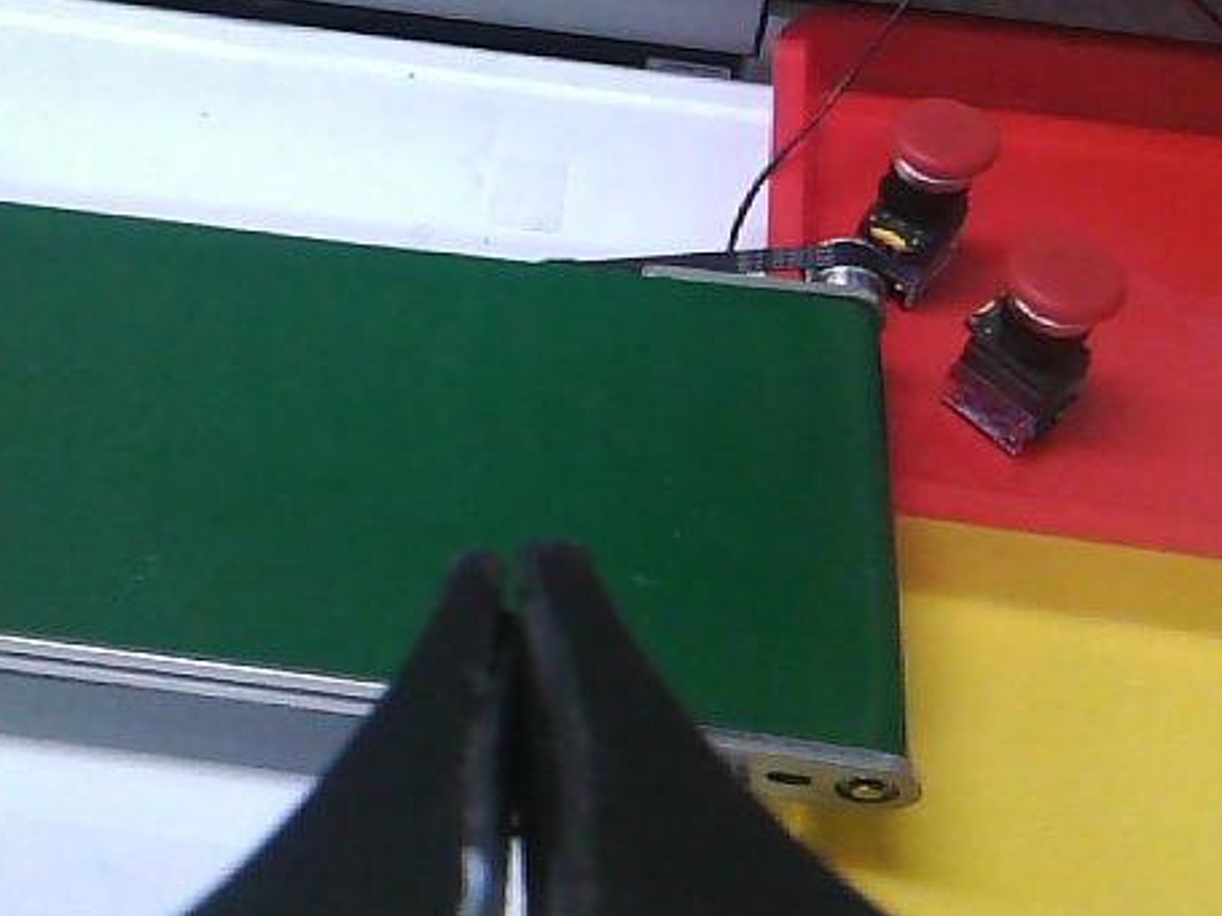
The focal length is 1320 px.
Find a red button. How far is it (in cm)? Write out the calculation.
Pixel: (1067, 283)
Endpoints: (1011, 284), (1126, 284)
Size in the image = 1126 − 1011 = 115 px
Real size ≈ 3.5 cm
Distance = focal length × real size ÷ size in the image = 1320 × 3.5 ÷ 115 = 40.2 cm
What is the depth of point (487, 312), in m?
0.417
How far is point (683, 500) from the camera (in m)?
0.377
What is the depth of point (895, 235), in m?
0.488
